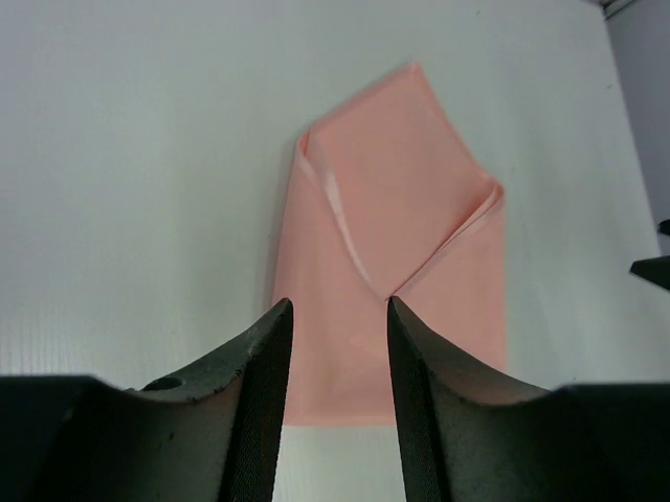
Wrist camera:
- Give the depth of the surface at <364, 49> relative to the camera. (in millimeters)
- 403 millimeters
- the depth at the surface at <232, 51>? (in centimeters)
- 33.7 centimeters
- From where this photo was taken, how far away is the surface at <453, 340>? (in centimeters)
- 38.9 centimeters
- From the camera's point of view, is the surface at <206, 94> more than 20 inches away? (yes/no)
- no
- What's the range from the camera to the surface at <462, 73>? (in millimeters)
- 463 millimeters
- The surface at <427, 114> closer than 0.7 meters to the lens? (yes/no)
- yes
